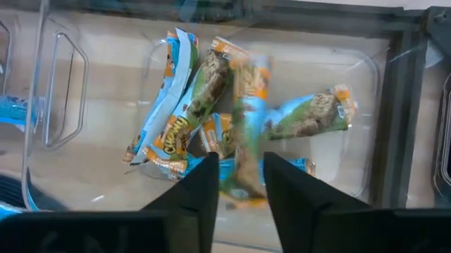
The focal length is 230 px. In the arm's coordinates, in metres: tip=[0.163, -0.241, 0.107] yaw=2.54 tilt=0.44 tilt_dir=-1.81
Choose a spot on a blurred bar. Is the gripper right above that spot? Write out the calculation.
Blurred bar: at (245, 133)
Spot straight below the gripper: (253, 152)
Offset right in the image ≈ -0.006 m
Offset up in the image ≈ 0.014 m
Image right, in the arm's axes = (cos(yaw), sin(yaw)) = (cos(2.54), sin(2.54)) = (-0.824, 0.566)
Image up, in the arm's axes = (-sin(yaw), cos(yaw)) = (-0.566, -0.824)
Move = offset right × image right + offset up × image up = -0.006 × (-0.824, 0.566) + 0.014 × (-0.566, -0.824) = (-0.003, -0.015) m
Goal = tip + move = (0.163, -0.241) + (-0.003, -0.015) = (0.160, -0.256) m
Distance to move = √((-0.003)² + (-0.015)²) = 0.015 m
Lined up (within 0.02 m)? 0.015 < 0.02, so yes
